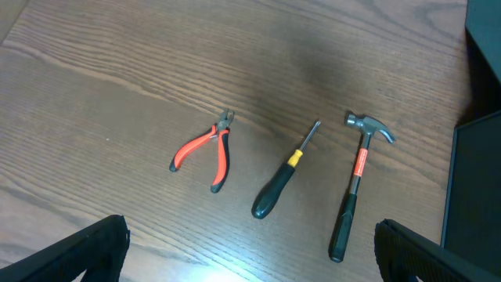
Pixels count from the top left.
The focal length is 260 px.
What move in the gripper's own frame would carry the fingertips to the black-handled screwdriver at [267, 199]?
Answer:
1.9 centimetres right, 13.0 centimetres down and 17.9 centimetres forward
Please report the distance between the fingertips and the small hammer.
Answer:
28.6 centimetres
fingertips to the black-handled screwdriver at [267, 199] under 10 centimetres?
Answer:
no
